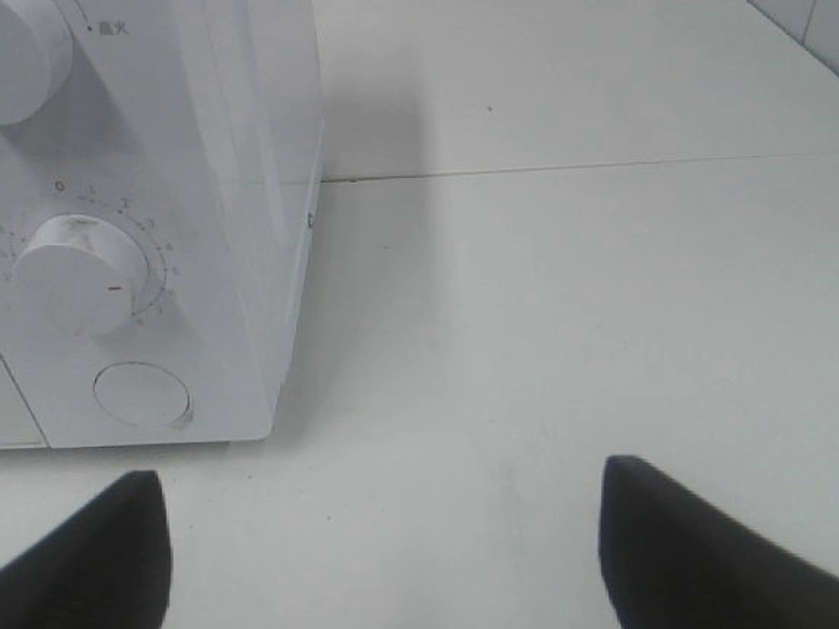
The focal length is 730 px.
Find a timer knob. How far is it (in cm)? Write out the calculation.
Pixel: (82, 279)
Opposite edges: (58, 324), (111, 223)
Size in the image = sqrt((111 - 58)**2 + (324 - 223)**2) = 114 px
Actual size ~ 3.8 cm
Distance from the camera = focal length * actual size / size in the image = 730 * 3.8 / 114 = 24.3 cm
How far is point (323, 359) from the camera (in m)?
0.363
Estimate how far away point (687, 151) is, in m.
0.546
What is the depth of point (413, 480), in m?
0.303
